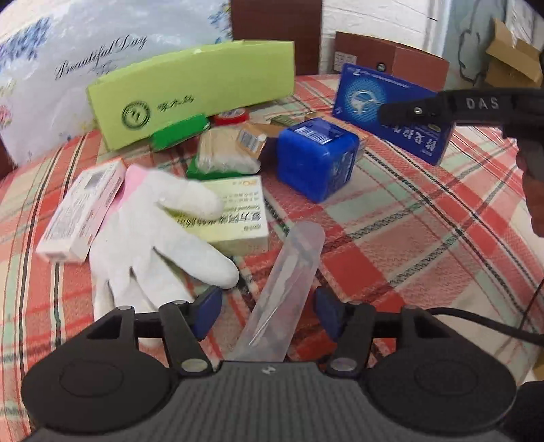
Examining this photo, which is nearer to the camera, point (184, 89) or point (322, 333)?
point (322, 333)

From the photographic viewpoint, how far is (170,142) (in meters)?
0.232

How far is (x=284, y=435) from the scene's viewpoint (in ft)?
0.125

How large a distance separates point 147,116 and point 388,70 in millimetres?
449

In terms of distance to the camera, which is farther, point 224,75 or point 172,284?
point 224,75

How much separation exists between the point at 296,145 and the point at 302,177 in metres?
0.029

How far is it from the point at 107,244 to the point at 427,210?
0.292m

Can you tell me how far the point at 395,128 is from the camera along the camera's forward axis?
0.171 meters

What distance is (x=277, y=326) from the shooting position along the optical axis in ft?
0.431

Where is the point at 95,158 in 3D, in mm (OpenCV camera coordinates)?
(-234, -97, 272)

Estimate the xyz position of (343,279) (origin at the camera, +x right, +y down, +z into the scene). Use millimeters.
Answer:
(52, 35, 170)

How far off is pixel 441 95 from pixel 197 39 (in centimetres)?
42.2

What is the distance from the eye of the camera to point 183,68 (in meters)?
0.239

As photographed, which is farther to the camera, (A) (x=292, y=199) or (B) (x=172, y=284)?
(A) (x=292, y=199)

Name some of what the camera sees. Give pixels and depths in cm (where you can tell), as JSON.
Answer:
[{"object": "blue cube box", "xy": [316, 157], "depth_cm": 18.8}, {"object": "pale yellow box", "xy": [231, 211], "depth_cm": 18.3}, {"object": "clear plastic tube", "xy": [281, 296]}, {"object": "pink-white box", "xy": [81, 211], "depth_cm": 17.5}, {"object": "white glove", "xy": [149, 238], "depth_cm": 16.2}]

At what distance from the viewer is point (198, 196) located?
0.173 m

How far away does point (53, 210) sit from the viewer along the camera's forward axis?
0.696ft

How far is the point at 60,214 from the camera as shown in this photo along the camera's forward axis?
0.598 feet
